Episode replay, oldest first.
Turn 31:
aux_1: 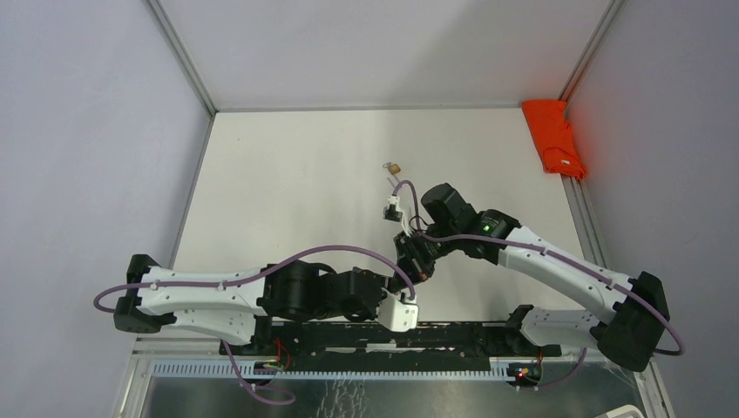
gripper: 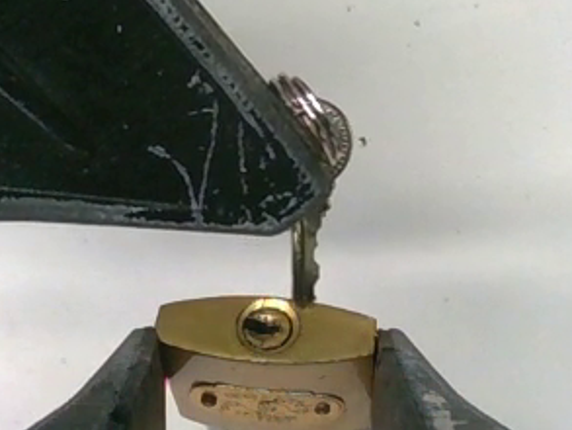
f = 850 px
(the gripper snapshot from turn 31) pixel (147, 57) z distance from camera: 0.111 m
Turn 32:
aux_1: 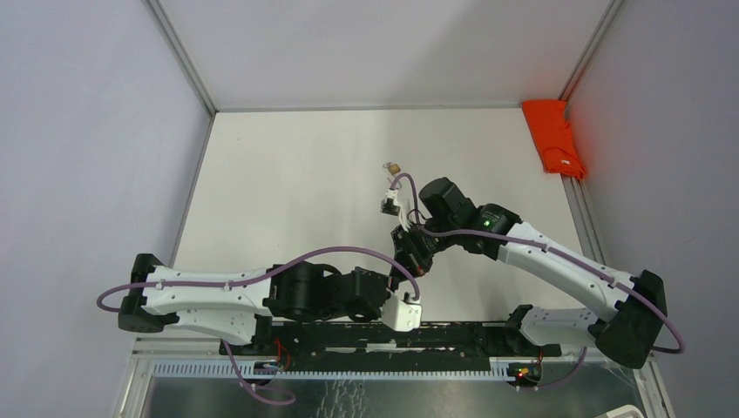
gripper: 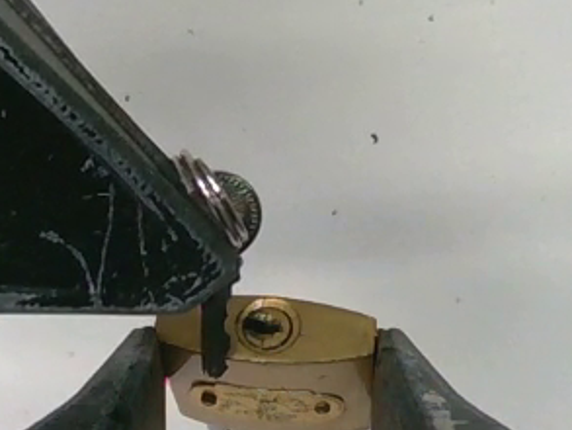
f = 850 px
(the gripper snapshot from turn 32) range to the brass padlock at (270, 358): 0.137 m
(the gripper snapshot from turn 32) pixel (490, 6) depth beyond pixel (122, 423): 0.196 m
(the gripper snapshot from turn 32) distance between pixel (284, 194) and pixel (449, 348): 0.092 m
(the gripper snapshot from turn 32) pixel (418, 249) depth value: 0.329 m
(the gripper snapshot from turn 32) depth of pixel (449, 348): 0.332 m
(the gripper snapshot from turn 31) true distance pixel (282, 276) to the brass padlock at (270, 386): 0.228 m
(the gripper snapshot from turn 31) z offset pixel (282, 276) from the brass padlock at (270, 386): 0.228 m
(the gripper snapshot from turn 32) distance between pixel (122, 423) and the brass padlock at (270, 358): 0.041 m
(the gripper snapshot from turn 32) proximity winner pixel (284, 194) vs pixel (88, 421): Pixel (88, 421)
